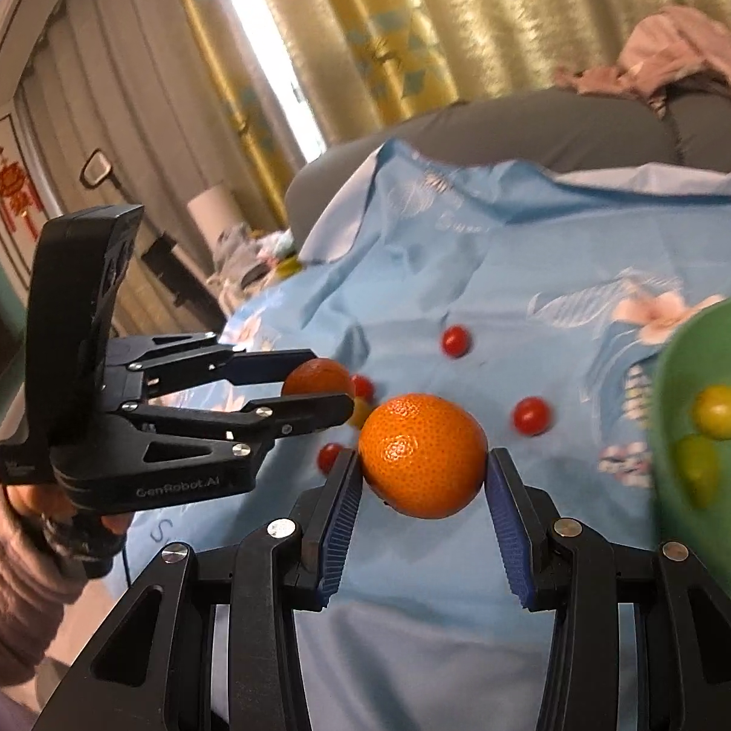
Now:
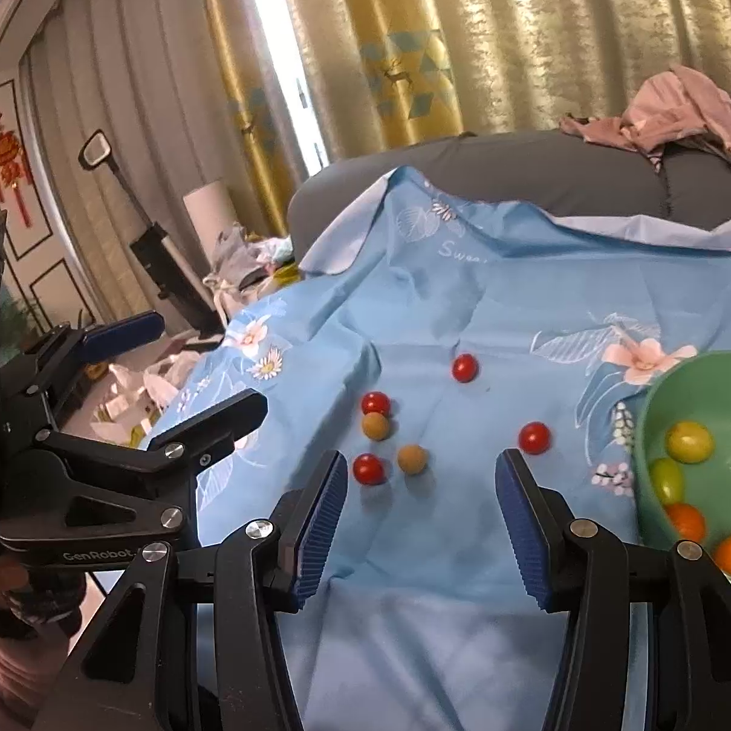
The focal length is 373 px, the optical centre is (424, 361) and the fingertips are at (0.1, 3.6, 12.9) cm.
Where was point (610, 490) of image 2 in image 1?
[620, 478]
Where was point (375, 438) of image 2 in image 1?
[357, 426]
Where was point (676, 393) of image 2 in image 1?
[700, 352]
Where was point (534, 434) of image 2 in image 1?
[532, 411]
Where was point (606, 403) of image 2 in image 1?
[617, 369]
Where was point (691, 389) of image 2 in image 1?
[719, 346]
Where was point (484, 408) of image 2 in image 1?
[479, 385]
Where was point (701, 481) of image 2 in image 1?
out of view
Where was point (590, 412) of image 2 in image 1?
[600, 382]
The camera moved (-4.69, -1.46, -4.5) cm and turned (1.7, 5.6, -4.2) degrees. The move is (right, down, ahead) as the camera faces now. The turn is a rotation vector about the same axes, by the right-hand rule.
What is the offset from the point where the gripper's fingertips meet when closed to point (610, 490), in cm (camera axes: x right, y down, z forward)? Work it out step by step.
In image 1: (620, 478)
Lens distortion: too large to triangulate
Estimated depth ≈ 23.3 cm
Right of the camera ≈ 13.4 cm
Down from the camera ≈ 9.2 cm
From the fingertips = (right, down, depth) − fingertips = (13.4, 9.2, 23.3) − (0.1, 3.6, 12.9) = (13.3, 5.6, 10.4) cm
Between the fingers? no
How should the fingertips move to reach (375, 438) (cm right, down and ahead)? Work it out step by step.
In image 1: (357, 426)
Lens distortion: small
Corrected for the turn = (357, 426) rotated by (-1.7, -5.6, 4.2) degrees = (313, 433)
Parallax in x = 313 − 375 = -62 px
Pixels from centre = 313 − 424 = -111 px
Depth = (focal length × move right − pixels from centre × move ahead) / parallax = (373 × (-4.69) − (-111) × (-4.5)) / (-62) = (-1749.37 − 499.5) / (-62) = -2248.87 / (-62) = 36.3 cm
Right of the camera ≈ -4.9 cm
Down from the camera ≈ 7.6 cm
From the fingertips = (right, down, depth) − fingertips = (-4.9, 7.6, 36.3) − (0.1, 3.6, 12.9) = (-5.0, 4.0, 23.4) cm
Between the fingers? no
